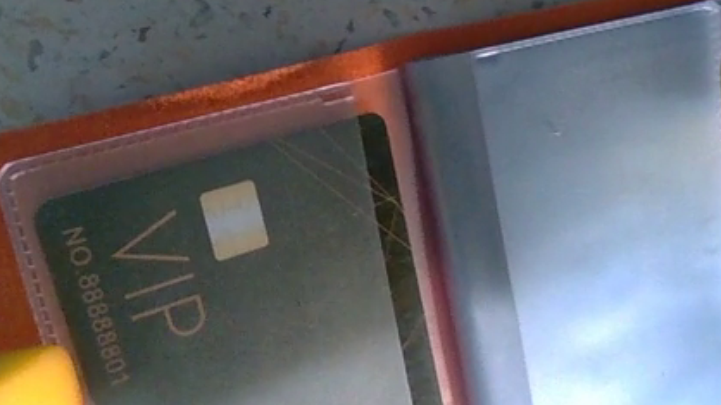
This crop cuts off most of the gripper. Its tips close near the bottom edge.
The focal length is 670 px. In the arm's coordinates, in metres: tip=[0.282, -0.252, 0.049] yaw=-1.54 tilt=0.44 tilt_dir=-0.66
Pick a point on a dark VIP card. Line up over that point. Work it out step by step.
Dark VIP card: pixel (244, 369)
Where the gripper would land: (371, 327)
Gap right in the image ~ -0.021 m
Gap up in the image ~ -0.003 m
Image right, in the arm's axes = (cos(yaw), sin(yaw)) = (cos(-1.54), sin(-1.54)) = (0.031, -1.000)
Image up, in the arm's axes = (-sin(yaw), cos(yaw)) = (1.000, 0.031)
Move = gap right * image right + gap up * image up = -0.021 * (0.031, -1.000) + (-0.003) * (1.000, 0.031) = (-0.004, 0.021) m
New position = tip + move = (0.282, -0.252) + (-0.004, 0.021) = (0.278, -0.231) m
Distance to move = sqrt((-0.004)**2 + 0.021**2) = 0.021 m
Lined up before moving (within 0.02 m)? 0.021 >= 0.02, so no
